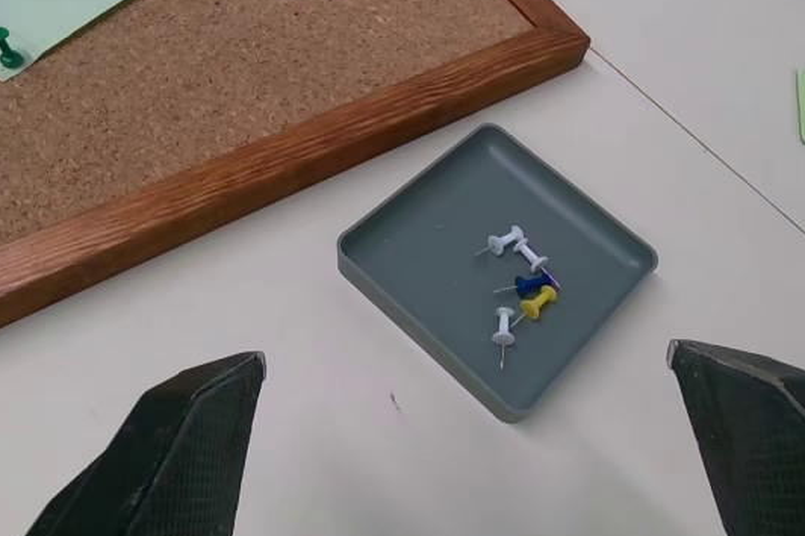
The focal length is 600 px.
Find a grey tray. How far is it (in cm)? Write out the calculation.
Location: (406, 255)
Edges: (406, 187), (586, 343)
Apparent span = sqrt((586 - 406)^2 + (343 - 187)^2) = 238 px
Actual span ≈ 9.1 cm
Distance = focal length * actual span / apparent span = 600 * 9.1 / 238 = 22.9 cm
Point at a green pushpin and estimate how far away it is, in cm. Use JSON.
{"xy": [12, 61], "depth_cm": 22.6}
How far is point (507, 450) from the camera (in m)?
0.203
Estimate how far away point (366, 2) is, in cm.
27.1
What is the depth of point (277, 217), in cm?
22.5
